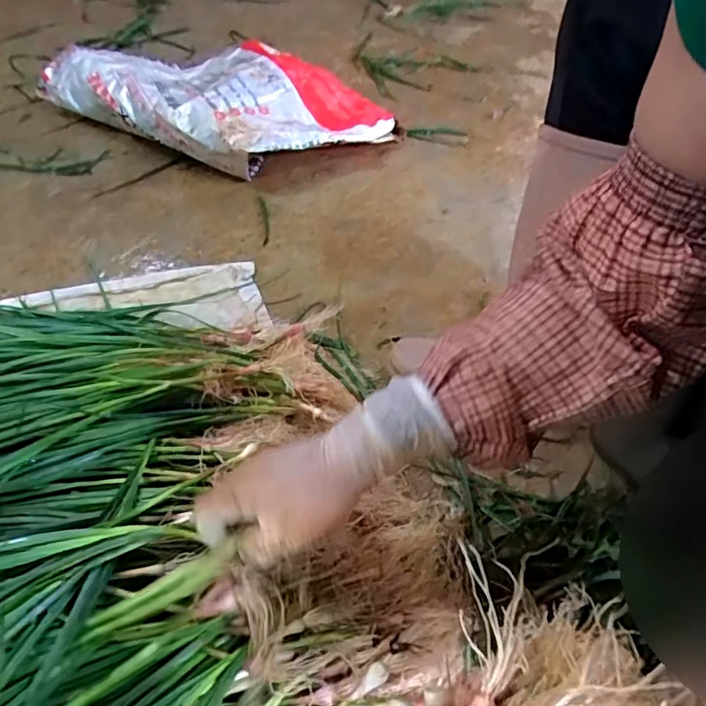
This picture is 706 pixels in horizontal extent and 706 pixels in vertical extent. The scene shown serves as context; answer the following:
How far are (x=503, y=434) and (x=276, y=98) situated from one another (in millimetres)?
905

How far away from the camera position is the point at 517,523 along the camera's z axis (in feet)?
1.790

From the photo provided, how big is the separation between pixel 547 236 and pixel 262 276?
535 mm

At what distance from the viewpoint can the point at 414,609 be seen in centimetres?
43.0

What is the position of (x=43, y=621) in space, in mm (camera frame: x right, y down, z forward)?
(-208, 180, 353)

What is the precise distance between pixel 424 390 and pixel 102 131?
3.548 feet

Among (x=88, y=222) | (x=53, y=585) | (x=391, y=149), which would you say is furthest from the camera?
(x=391, y=149)

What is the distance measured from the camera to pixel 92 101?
105.8cm

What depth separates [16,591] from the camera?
1.205ft

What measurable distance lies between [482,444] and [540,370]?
0.062 metres

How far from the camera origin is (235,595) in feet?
1.155

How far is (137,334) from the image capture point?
2.069ft

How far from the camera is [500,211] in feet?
3.104

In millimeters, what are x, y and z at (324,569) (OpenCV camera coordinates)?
(-24, 186, 451)

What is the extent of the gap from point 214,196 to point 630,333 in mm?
843

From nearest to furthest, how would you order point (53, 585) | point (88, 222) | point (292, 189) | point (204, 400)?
point (53, 585)
point (204, 400)
point (88, 222)
point (292, 189)

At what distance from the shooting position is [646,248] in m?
0.281

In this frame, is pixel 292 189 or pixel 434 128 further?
pixel 434 128

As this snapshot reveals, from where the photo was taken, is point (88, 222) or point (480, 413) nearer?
point (480, 413)

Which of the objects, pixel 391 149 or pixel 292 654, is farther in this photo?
pixel 391 149

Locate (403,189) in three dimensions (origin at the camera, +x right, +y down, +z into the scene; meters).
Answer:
(0.096, -0.308, 0.991)

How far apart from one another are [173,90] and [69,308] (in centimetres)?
53.2

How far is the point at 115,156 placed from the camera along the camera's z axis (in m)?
1.071
